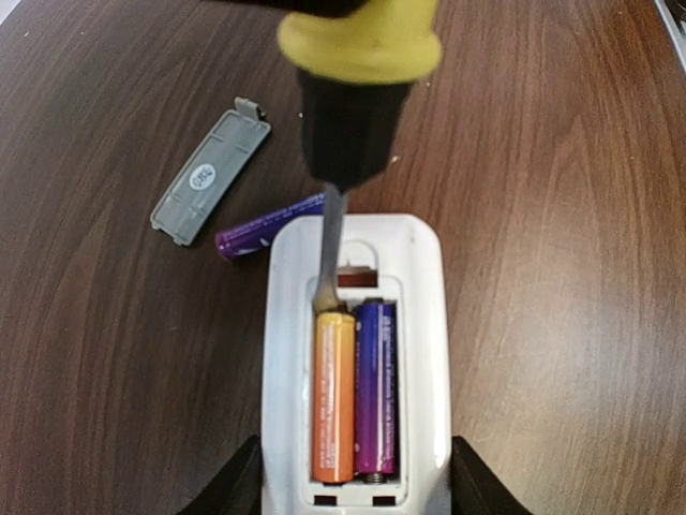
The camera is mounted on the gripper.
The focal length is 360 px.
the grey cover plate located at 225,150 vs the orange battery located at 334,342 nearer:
The orange battery
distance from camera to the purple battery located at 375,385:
8.5 cm
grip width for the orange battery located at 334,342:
1.0 cm
